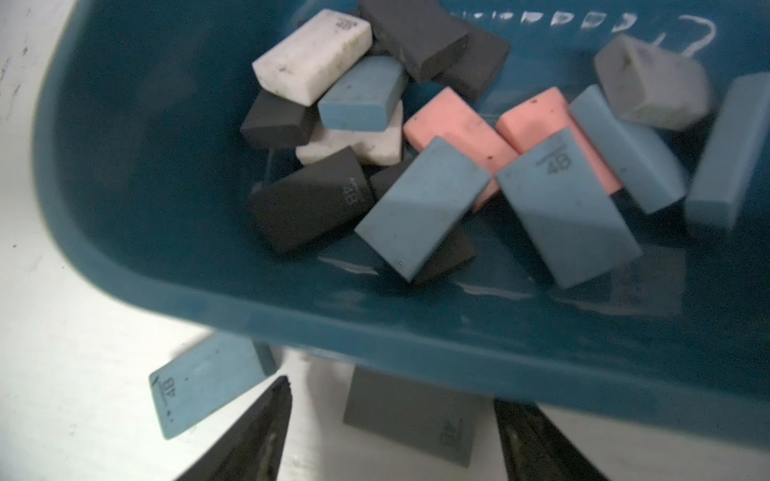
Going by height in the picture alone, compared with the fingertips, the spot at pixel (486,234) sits higher.
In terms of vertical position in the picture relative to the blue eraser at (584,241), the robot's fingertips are further down.
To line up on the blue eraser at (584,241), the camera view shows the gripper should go up.
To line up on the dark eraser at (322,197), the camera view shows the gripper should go up.
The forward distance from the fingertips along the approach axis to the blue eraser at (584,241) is 1.3 cm.
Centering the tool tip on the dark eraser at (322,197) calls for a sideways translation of 2.5 cm left.
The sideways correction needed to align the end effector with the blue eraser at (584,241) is 6.0 cm right.
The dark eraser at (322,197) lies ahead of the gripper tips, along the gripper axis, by 3.4 cm.
